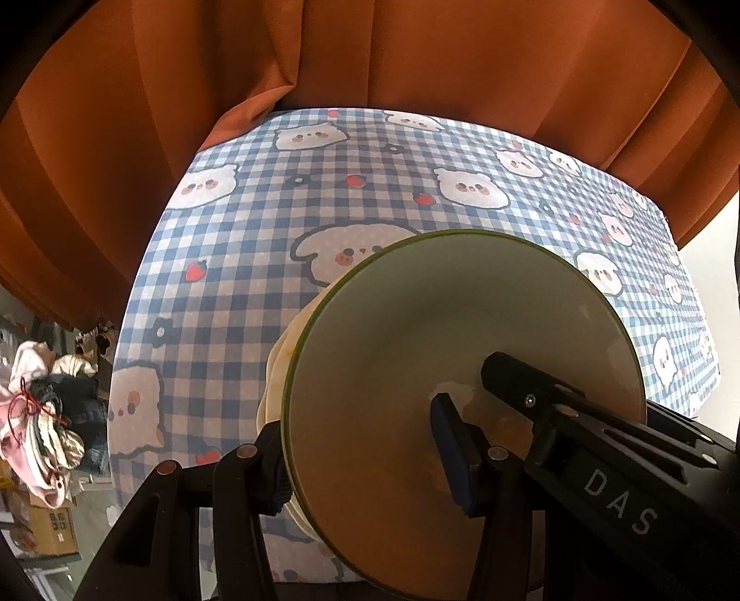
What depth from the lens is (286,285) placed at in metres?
0.227

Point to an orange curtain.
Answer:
(370, 56)

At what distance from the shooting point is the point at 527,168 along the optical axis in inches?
14.85

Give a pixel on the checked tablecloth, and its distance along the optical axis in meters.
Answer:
[259,259], 0.234 meters

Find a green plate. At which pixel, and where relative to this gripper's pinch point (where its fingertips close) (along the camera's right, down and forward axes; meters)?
(416, 352), offset (0.018, -0.023, -0.016)

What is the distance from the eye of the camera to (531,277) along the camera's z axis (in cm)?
10.1

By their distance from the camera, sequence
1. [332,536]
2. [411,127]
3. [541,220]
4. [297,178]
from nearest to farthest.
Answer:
[332,536] → [297,178] → [541,220] → [411,127]

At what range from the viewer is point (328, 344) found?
0.089 m

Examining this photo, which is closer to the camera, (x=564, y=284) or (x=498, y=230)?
(x=564, y=284)

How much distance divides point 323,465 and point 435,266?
0.261 feet

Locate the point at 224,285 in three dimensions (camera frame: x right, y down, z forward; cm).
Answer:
(-12.8, -3.2, 21.9)

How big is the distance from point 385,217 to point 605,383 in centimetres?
24.1

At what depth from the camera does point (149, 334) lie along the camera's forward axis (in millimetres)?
190

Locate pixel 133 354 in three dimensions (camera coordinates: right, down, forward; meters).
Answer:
(-0.208, 0.027, 0.181)

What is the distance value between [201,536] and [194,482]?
0.149m

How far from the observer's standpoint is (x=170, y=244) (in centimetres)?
22.9

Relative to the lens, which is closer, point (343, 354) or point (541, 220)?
point (343, 354)

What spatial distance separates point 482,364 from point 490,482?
0.204 ft

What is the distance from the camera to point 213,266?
0.225 metres

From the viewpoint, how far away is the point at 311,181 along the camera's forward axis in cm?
28.3

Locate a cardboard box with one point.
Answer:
(51, 532)

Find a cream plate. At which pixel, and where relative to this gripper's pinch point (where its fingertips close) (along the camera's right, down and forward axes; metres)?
(278,370), offset (-0.057, -0.006, 0.032)
